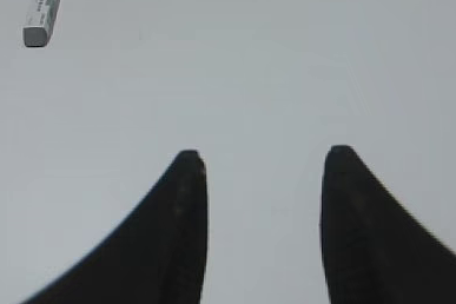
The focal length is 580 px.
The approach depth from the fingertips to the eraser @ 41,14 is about 331 millimeters.
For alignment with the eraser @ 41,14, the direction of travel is left.
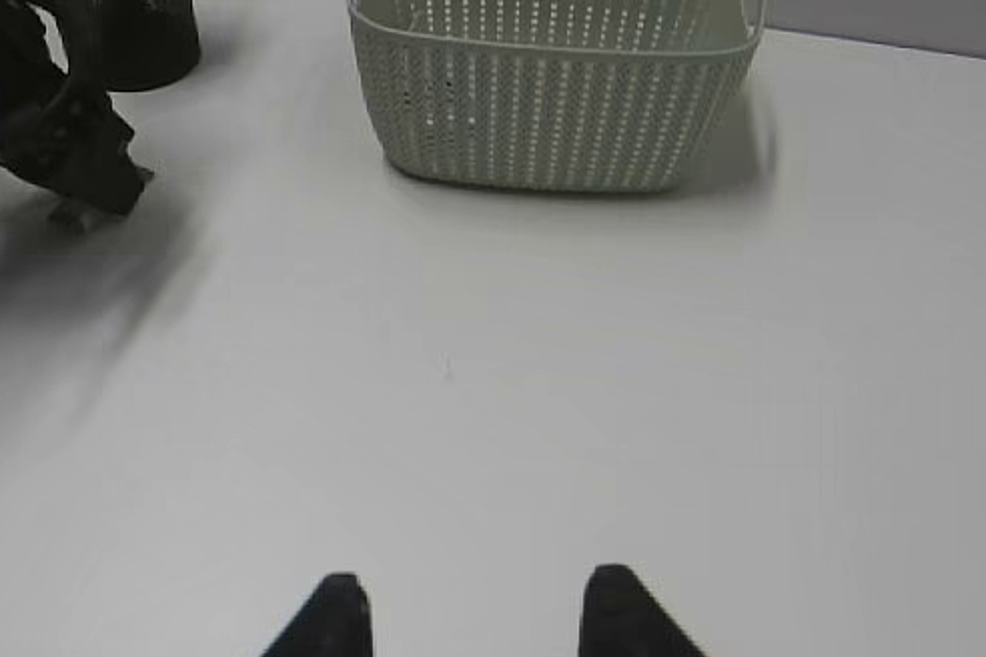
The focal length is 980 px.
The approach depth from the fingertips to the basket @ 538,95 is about 408 millimeters.
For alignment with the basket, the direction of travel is right.
